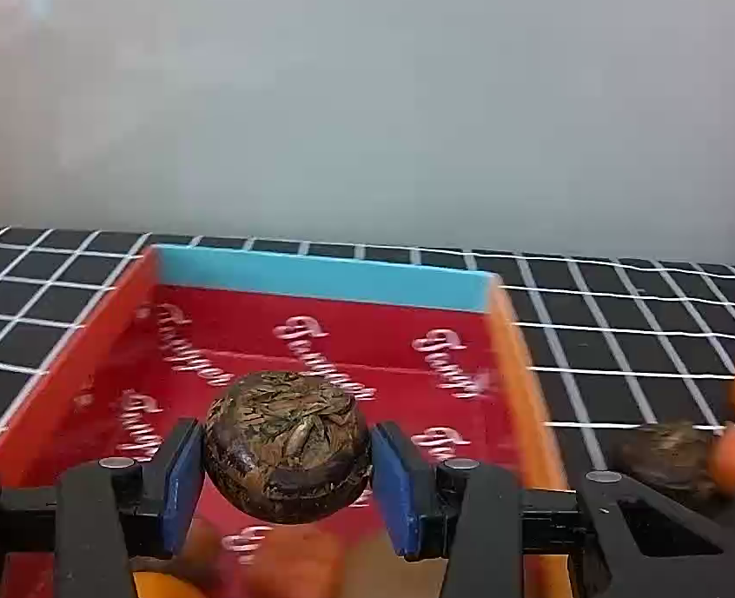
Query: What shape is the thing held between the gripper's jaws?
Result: Round, slightly flattened
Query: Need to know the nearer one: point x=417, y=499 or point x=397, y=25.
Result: point x=417, y=499
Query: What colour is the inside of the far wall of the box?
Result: Light blue
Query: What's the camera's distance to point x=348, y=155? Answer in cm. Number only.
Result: 49.4
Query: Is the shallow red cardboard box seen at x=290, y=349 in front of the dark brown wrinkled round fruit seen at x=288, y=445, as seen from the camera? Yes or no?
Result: no
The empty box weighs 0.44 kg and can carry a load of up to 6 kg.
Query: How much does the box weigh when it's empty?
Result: The empty box weighs 0.44 kg.
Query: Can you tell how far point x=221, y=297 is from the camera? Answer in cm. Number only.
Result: 32.1
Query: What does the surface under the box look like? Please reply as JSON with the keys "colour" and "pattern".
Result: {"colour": "black", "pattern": "white grid lines"}
